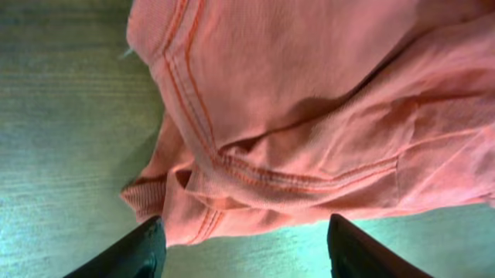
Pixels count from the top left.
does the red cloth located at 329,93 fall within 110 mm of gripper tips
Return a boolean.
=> true
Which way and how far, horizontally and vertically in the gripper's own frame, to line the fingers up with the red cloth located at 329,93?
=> right: 43 mm; up: 36 mm
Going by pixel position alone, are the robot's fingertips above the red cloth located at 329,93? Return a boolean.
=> false
